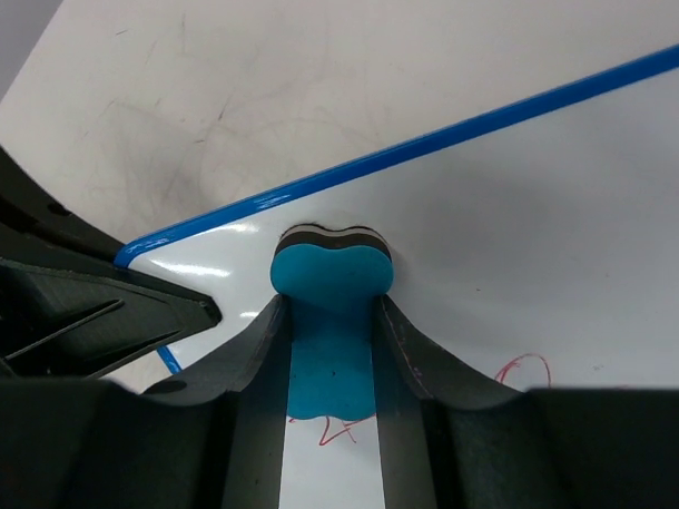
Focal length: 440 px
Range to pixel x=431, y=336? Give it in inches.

6.7

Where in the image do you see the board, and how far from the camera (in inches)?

x=568, y=238, 5.8 inches

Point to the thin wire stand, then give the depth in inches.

not in this picture

